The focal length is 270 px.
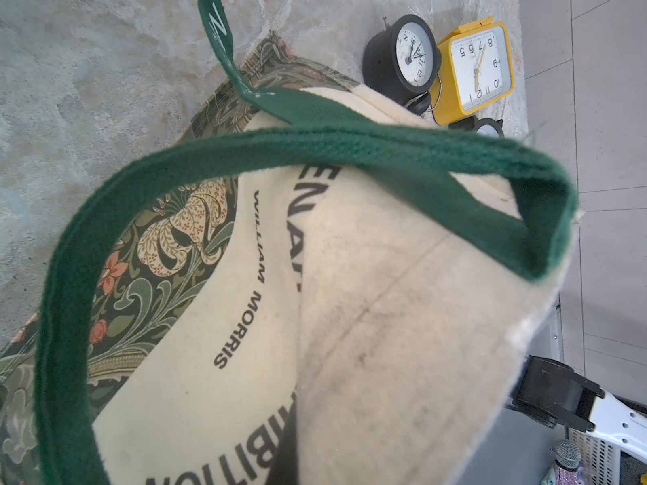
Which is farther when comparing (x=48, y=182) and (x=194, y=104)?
(x=194, y=104)

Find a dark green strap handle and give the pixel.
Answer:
(309,146)

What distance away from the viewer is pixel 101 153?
227 mm

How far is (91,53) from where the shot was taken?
8.65 inches

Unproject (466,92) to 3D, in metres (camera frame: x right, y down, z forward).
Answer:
(0.227, -0.224, 0.447)

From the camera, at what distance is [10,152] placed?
19.9cm

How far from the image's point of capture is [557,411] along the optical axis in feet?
1.219

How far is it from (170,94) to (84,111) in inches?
2.73

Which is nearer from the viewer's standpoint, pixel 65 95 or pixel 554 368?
pixel 65 95

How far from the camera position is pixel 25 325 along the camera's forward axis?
0.683ft

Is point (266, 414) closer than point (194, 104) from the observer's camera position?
Yes

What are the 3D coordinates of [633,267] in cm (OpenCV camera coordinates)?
(64.2, 4.9, 58.6)

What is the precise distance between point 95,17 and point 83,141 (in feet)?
0.315

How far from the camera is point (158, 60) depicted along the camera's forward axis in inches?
9.60

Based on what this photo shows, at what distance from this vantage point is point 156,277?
164 millimetres

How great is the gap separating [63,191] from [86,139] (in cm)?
4.5

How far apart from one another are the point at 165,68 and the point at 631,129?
0.774 metres

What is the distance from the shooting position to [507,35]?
1.586 feet
